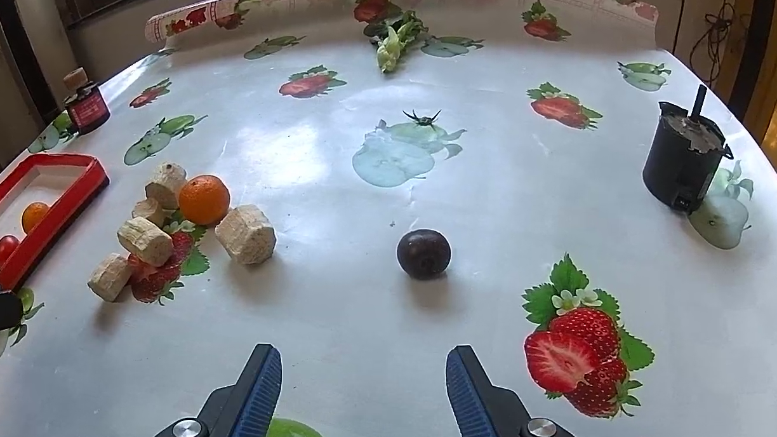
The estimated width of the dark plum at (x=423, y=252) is 2.9 cm.
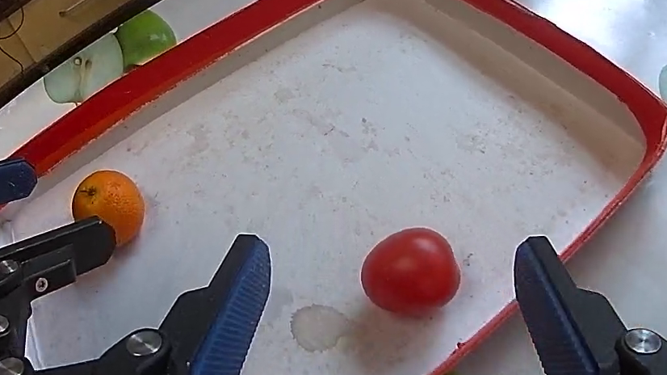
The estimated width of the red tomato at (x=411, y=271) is 3.4 cm.
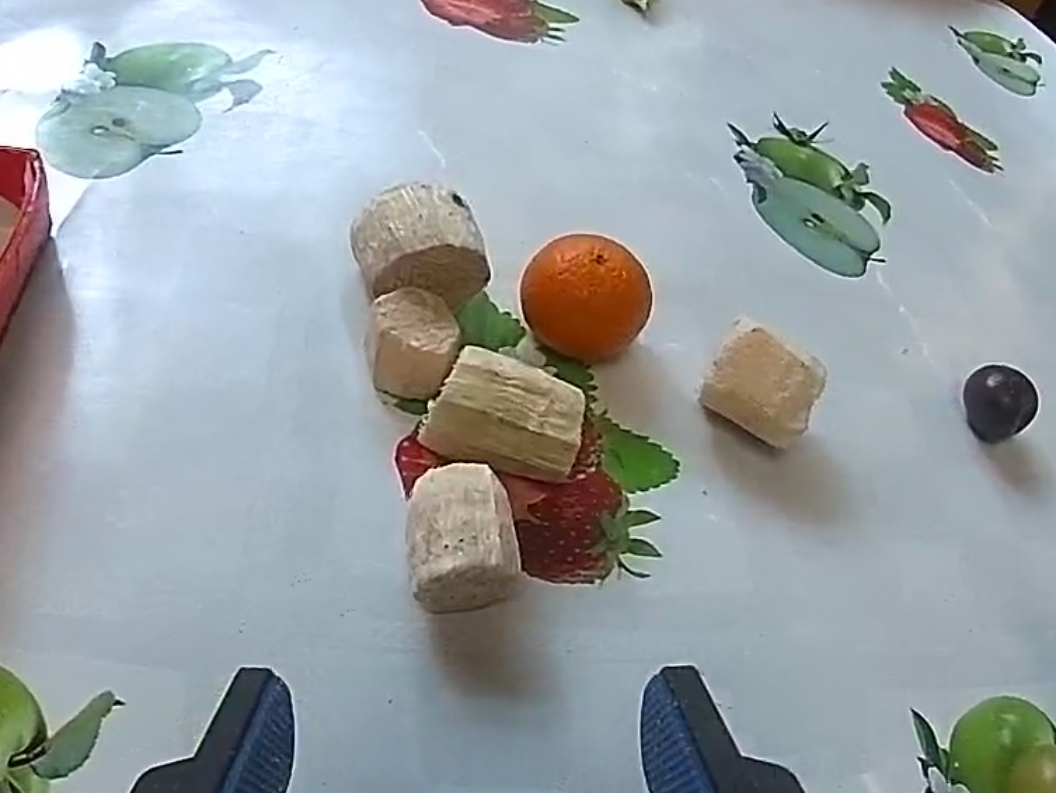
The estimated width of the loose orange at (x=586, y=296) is 3.6 cm.
